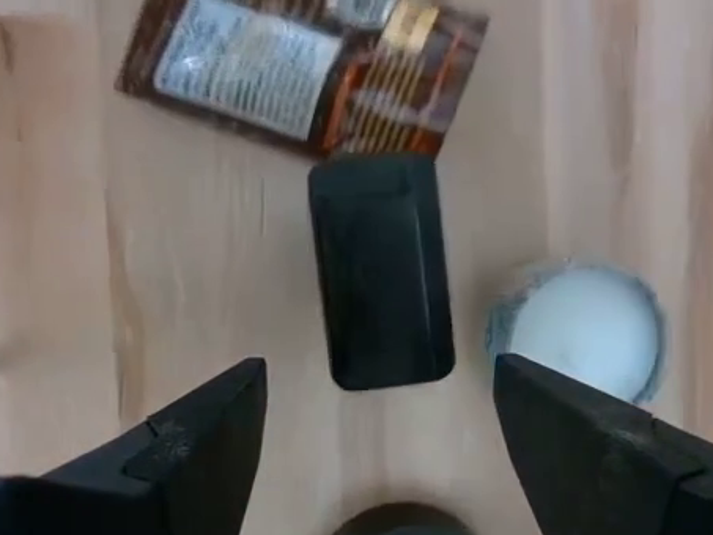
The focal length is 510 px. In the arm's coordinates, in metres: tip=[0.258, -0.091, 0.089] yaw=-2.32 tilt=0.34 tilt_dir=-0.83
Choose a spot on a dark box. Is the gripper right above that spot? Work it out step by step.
Dark box: at (378, 268)
Where the gripper would land: (375, 367)
Offset right in the picture: about 0.000 m
Offset up in the picture: about 0.023 m
Picture right, in the arm's axes = (cos(yaw), sin(yaw)) = (cos(-2.32), sin(-2.32)) = (-0.681, -0.732)
Picture up, in the arm's axes = (-sin(yaw), cos(yaw)) = (0.732, -0.681)
Move = offset right * picture right + offset up * picture up = 0.000 * (-0.681, -0.732) + 0.023 * (0.732, -0.681) = (0.017, -0.016) m
Target = tip + move = (0.258, -0.091) + (0.017, -0.016) = (0.275, -0.107) m
Distance to move = sqrt(0.017^2 + (-0.016)^2) = 0.023 m
Lined up (within 0.02 m)? 0.023 >= 0.02, so no
